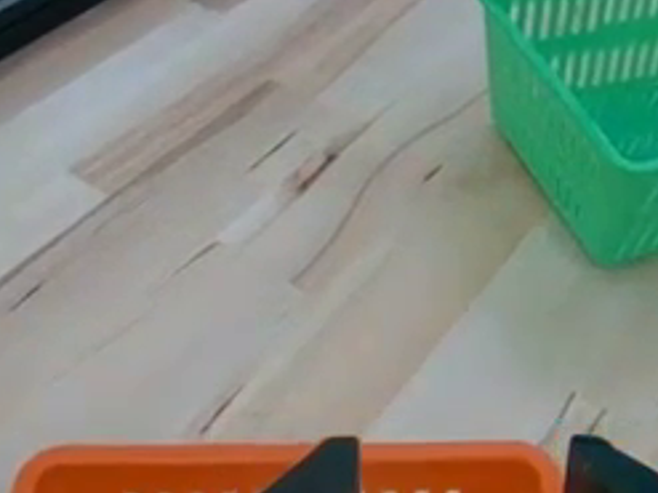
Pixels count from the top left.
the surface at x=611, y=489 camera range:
3.4 in
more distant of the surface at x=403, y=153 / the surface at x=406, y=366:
the surface at x=403, y=153
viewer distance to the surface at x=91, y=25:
15.7 in
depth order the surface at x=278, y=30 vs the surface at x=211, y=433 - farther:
the surface at x=278, y=30
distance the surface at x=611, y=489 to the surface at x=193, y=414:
7.2 in
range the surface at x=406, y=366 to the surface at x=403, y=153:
4.1 in
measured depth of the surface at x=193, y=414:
10.0 in
